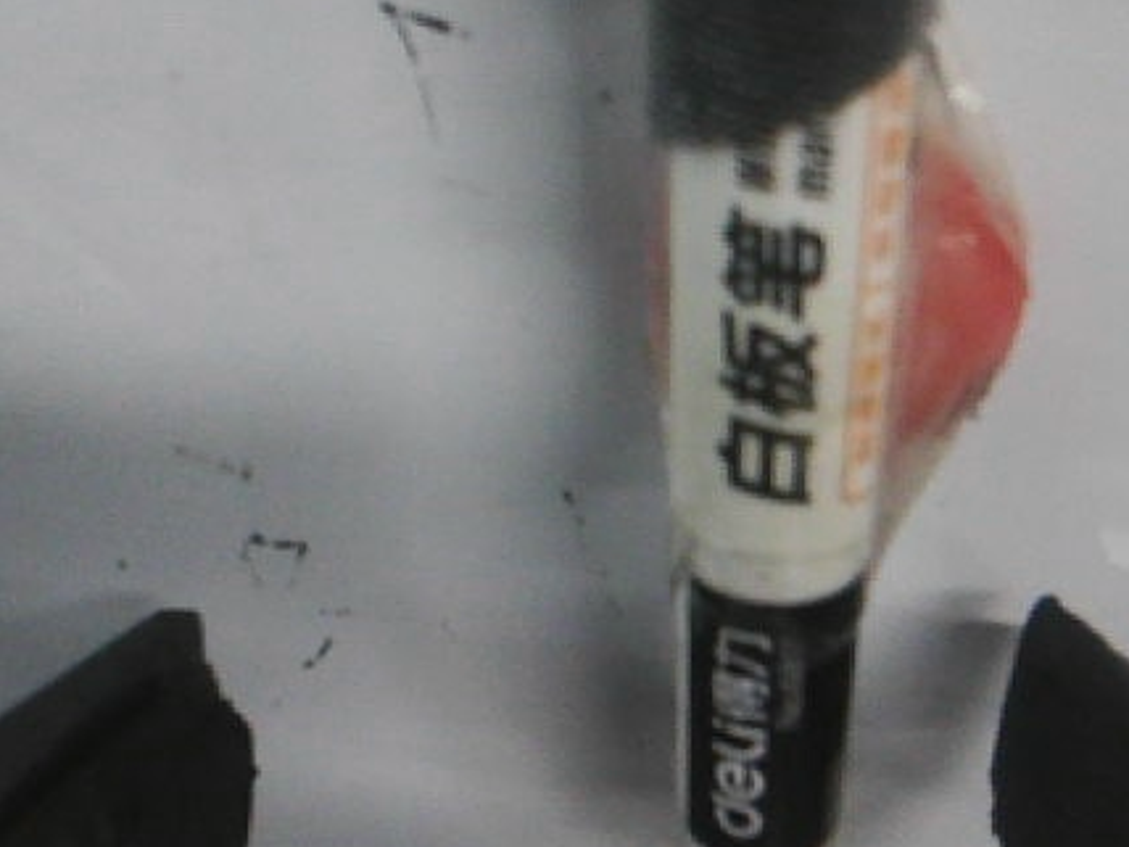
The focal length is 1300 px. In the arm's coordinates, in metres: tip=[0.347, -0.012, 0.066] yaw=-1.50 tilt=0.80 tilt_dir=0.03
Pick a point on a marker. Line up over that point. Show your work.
Marker: at (787, 505)
Spot straight below the gripper: (607, 826)
Offset right in the picture ≈ 0.008 m
Offset up in the picture ≈ 0.013 m
Picture right, in the arm's axes = (cos(yaw), sin(yaw)) = (cos(-1.50), sin(-1.50)) = (0.071, -0.997)
Picture up, in the arm's axes = (-sin(yaw), cos(yaw)) = (0.997, 0.071)
Move = offset right × picture right + offset up × picture up = 0.008 × (0.071, -0.997) + 0.013 × (0.997, 0.071) = (0.014, -0.007) m
Target = tip + move = (0.347, -0.012) + (0.014, -0.007) = (0.361, -0.019) m
Length of the move = √(0.014² + (-0.007)²) = 0.016 m
Already lined up (within 0.02 m)? 0.016 < 0.02, so yes
